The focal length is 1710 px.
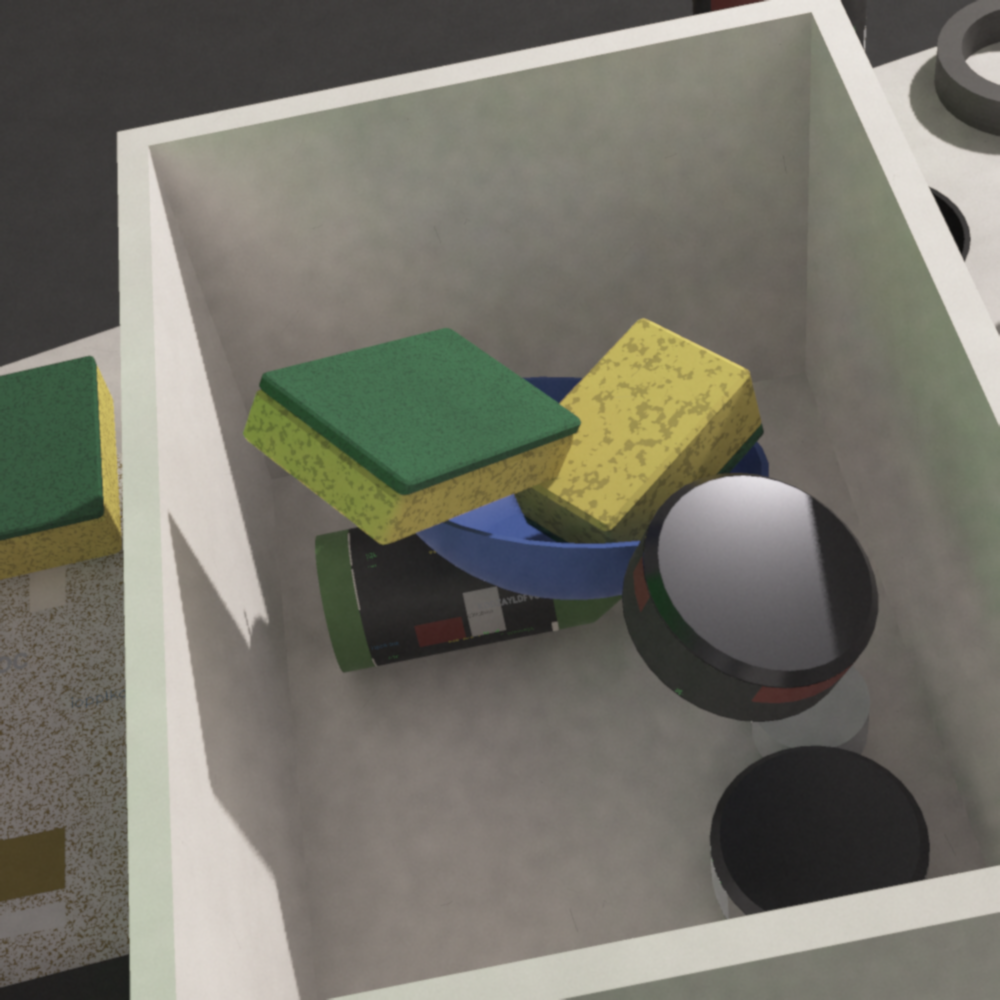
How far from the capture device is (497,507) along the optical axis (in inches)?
29.03

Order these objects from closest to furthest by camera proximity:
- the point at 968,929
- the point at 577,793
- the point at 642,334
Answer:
the point at 968,929, the point at 642,334, the point at 577,793

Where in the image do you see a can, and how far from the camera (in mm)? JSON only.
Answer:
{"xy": [749, 597], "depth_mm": 578}

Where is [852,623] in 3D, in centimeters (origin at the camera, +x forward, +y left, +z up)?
(58.1, -12.0, -4.2)

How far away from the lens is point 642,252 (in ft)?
2.564

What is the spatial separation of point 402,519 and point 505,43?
169.7cm

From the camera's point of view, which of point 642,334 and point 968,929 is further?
point 642,334

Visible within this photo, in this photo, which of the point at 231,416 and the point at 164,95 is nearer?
the point at 231,416

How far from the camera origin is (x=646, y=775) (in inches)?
28.84

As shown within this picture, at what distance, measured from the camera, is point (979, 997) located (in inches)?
19.49

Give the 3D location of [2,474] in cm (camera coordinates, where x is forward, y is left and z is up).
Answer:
(84.4, 24.6, 1.3)

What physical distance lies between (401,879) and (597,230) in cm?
29.7

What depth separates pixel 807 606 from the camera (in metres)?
0.581

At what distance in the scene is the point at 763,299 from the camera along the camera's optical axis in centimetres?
81.7

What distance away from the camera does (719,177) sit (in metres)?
0.754

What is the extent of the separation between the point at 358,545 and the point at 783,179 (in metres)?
0.249

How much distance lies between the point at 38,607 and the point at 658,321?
0.332 m

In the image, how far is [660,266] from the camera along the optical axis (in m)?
0.790
